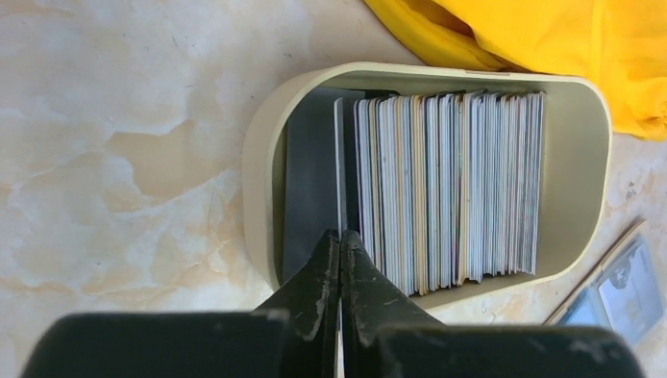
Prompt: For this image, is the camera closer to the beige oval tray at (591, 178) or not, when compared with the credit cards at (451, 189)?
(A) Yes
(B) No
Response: B

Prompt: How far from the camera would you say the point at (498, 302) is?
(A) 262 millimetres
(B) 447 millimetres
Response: A

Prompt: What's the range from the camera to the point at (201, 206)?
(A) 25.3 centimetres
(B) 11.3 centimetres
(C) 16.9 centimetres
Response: C

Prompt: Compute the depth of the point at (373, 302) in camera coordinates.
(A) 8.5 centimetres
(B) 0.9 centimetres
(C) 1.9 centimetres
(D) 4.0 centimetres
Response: A

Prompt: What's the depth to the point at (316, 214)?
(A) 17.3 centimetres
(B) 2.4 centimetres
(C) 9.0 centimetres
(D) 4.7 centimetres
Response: A

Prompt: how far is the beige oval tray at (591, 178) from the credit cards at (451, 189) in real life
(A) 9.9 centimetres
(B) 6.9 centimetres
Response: A

